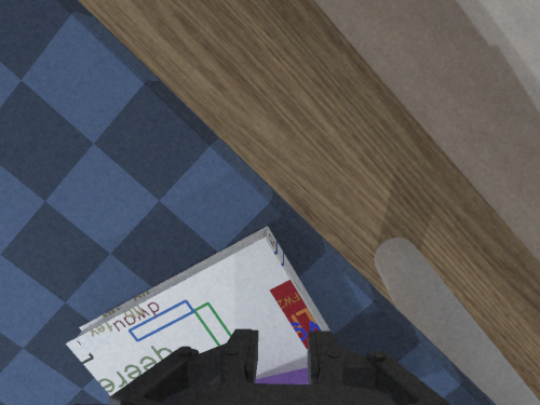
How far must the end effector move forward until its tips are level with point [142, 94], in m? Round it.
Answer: Looks like 0.08 m.
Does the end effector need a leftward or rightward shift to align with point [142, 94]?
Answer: My answer: left.
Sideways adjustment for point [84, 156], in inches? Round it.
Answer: Looks like 4 in left.
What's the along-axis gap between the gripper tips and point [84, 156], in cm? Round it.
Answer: About 8 cm.
